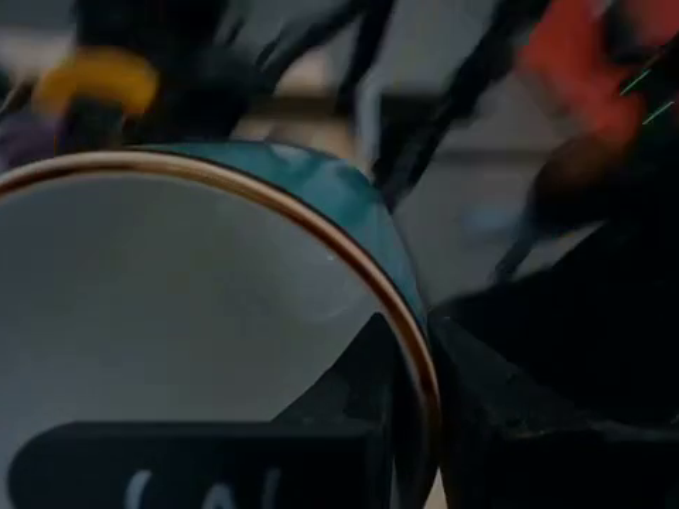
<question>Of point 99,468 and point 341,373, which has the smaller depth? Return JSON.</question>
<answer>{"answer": "point 99,468"}</answer>
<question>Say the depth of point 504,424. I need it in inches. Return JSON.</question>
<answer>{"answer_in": 2.3}</answer>
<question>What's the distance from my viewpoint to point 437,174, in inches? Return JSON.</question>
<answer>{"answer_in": 83.0}</answer>
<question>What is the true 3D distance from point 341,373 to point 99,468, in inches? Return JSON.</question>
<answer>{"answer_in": 1.7}</answer>
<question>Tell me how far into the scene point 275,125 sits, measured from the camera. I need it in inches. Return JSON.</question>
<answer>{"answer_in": 31.6}</answer>
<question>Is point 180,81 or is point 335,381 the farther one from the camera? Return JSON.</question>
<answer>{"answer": "point 180,81"}</answer>
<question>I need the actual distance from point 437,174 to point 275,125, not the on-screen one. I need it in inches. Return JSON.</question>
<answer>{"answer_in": 56.4}</answer>
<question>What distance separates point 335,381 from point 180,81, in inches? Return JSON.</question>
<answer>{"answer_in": 13.0}</answer>
